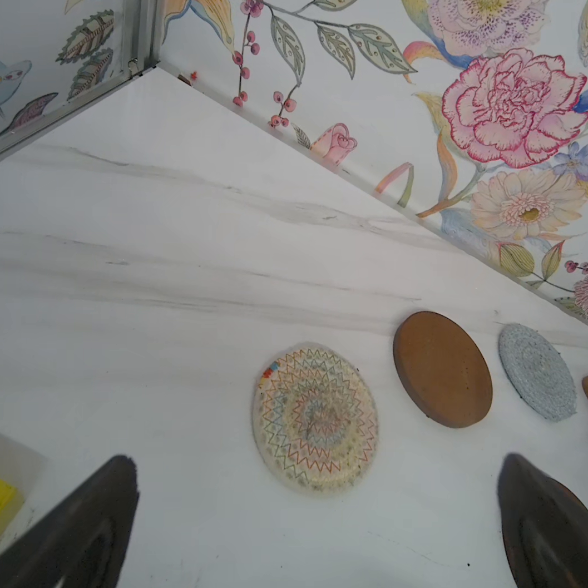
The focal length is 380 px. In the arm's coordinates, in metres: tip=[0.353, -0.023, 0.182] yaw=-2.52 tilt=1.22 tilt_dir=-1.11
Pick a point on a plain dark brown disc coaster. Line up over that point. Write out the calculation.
Plain dark brown disc coaster: at (440, 363)
Spot straight below the gripper: (196, 554)
Offset right in the picture: about 0.199 m
Offset up in the picture: about 0.146 m
Picture right, in the arm's axes = (cos(yaw), sin(yaw)) = (cos(-2.52), sin(-2.52)) = (-0.813, -0.582)
Picture up, in the arm's axes = (-sin(yaw), cos(yaw)) = (0.582, -0.813)
Move = offset right * picture right + offset up * picture up = 0.199 * (-0.813, -0.582) + 0.146 * (0.582, -0.813) = (-0.077, -0.235) m
New position = tip + move = (0.353, -0.023) + (-0.077, -0.235) = (0.276, -0.258) m
Length of the move = sqrt((-0.077)^2 + (-0.235)^2) = 0.247 m
Lined up to begin with (within 0.02 m)? 0.247 >= 0.02, so no
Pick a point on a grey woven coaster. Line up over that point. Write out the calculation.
Grey woven coaster: at (532, 363)
Spot straight below the gripper: (196, 554)
Offset right in the picture: about 0.337 m
Offset up in the picture: about 0.175 m
Picture right, in the arm's axes = (cos(yaw), sin(yaw)) = (cos(-2.52), sin(-2.52)) = (-0.813, -0.582)
Picture up, in the arm's axes = (-sin(yaw), cos(yaw)) = (0.582, -0.813)
Move = offset right * picture right + offset up * picture up = 0.337 * (-0.813, -0.582) + 0.175 * (0.582, -0.813) = (-0.172, -0.338) m
New position = tip + move = (0.353, -0.023) + (-0.172, -0.338) = (0.181, -0.361) m
Length of the move = sqrt((-0.172)^2 + (-0.338)^2) = 0.379 m
Lined up to begin with (within 0.02 m)? 0.379 >= 0.02, so no
